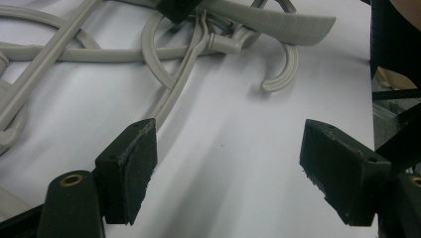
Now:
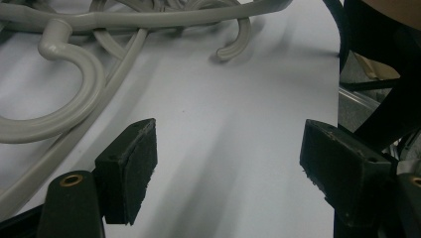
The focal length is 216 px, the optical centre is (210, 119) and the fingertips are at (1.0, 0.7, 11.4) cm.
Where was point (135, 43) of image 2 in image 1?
[184, 73]
